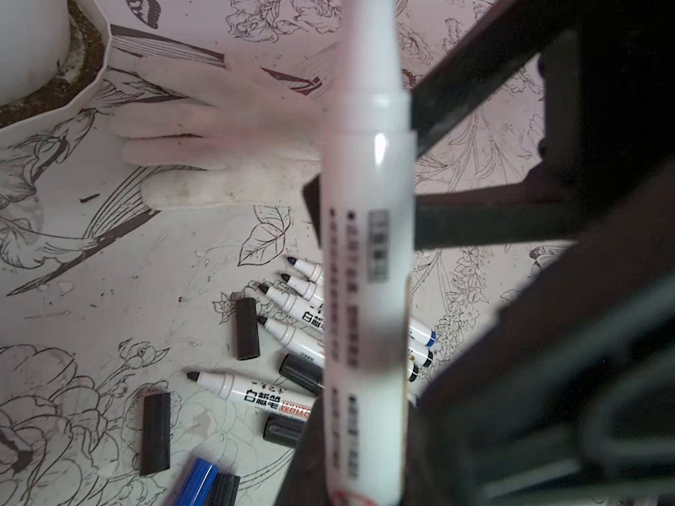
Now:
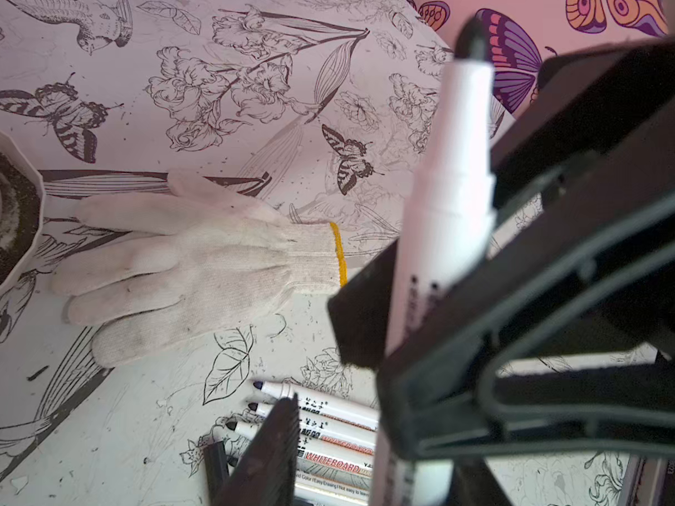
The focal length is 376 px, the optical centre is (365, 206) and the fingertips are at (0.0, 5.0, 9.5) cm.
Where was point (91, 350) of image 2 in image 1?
[140, 191]
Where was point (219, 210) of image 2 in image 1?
[270, 97]
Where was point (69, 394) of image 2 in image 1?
[116, 224]
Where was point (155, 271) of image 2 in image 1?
[205, 135]
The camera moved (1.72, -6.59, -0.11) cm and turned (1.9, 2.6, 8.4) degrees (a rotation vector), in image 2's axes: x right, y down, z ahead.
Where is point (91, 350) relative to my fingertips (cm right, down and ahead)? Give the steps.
Match in image 1: (140, 191)
Lens distortion: small, but non-square pixels can throw off triangulation
Depth by eye ≈ 24.1 cm
Right of the camera ≈ -17.5 cm
Down from the camera ≈ 8.7 cm
Offset = (right, down, depth) - fingertips = (-17.5, 8.7, 24.1) - (0.0, 5.0, 9.5) = (-17.5, 3.7, 14.6) cm
Between the fingers? no
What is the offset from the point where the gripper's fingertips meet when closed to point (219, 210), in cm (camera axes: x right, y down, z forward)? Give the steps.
Match in image 1: (270, 97)
Lens distortion: small, but non-square pixels can throw off triangulation
Depth by eye ≈ 31.6 cm
Right of the camera = (x - centre x) * depth / focal length = (219 - 365) * 31.6 / 376 = -12.3 cm
Down from the camera = (y - centre y) * depth / focal length = (210 - 206) * 31.6 / 376 = 0.3 cm
Offset = (right, down, depth) - fingertips = (-12.3, 0.3, 31.6) - (0.0, 5.0, 9.5) = (-12.3, -4.7, 22.1) cm
Between the fingers? no
